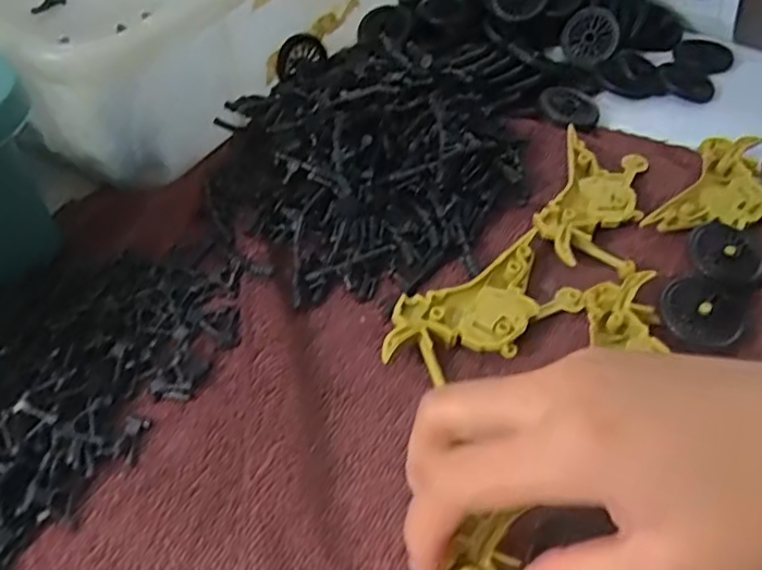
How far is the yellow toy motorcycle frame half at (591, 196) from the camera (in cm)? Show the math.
Edge pixels: (570, 125), (573, 266)
Physical span ~ 7.6 cm
Span in the image = sqrt((573 - 570)**2 + (266 - 125)**2) = 141 px
Focal length ~ 660 px
Distance from the camera = focal length * physical span / span in the image = 660 * 7.6 / 141 = 35.6 cm
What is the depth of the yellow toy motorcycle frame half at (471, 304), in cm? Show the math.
Edge pixels: (381, 358), (581, 295)
Physical span ~ 9.7 cm
Span in the image = sqrt((581 - 381)**2 + (358 - 295)**2) = 210 px
Distance from the camera = focal length * physical span / span in the image = 660 * 9.7 / 210 = 30.5 cm
